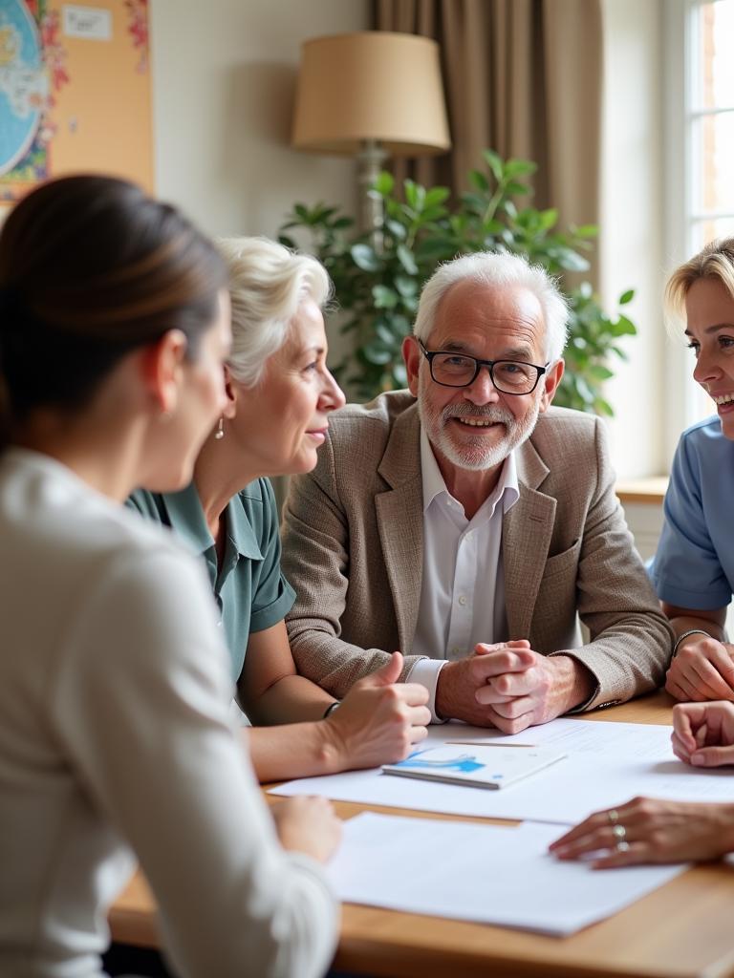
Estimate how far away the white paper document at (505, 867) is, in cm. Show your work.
Endpoints: (344, 822), (676, 874)
Actual span ≈ 32.6 cm
Span in pixels = √((676 - 344)² + (874 - 822)²) = 336 px
Focal length ≈ 1270 px
Depth = focal length × actual span / span in pixels = 1270 × 32.6 / 336 = 123.2 cm
